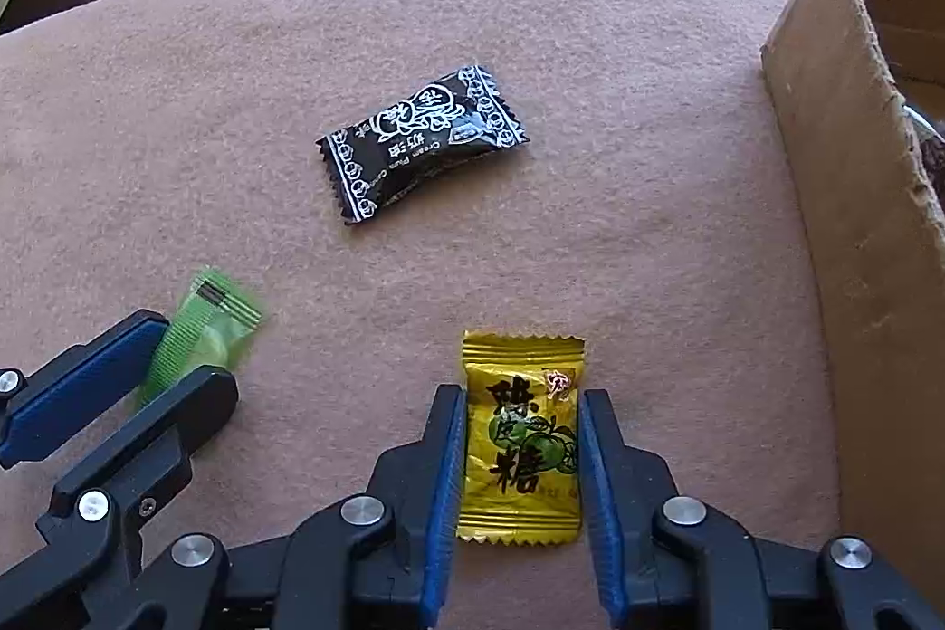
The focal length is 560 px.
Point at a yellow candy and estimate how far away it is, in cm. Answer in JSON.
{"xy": [523, 440], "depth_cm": 11.2}
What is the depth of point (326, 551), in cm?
6.6
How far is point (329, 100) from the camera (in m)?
0.149
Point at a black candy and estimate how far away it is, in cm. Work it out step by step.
Pixel: (422, 141)
Opposite edges: (331, 184), (505, 100)
Apparent span = √((505 − 331)² + (184 − 100)²) = 193 px
True span ≈ 5.1 cm
Distance = focal length × true span ÷ apparent span = 560 × 5.1 ÷ 193 = 14.8 cm
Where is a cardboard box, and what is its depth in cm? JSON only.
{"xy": [865, 200], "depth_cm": 9.7}
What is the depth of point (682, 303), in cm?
13.1
